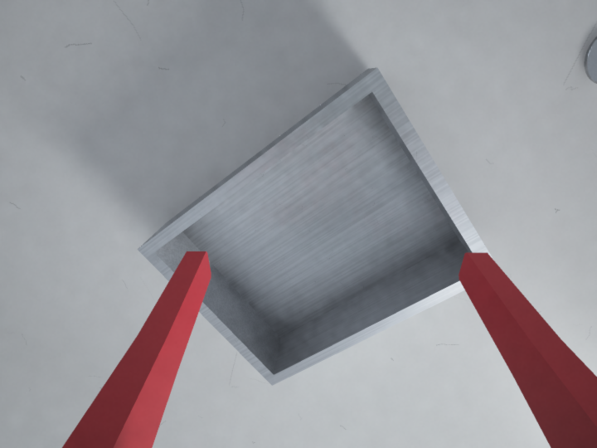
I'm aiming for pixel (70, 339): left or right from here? left
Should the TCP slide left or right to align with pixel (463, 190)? right
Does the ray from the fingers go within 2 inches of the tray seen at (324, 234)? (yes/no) yes
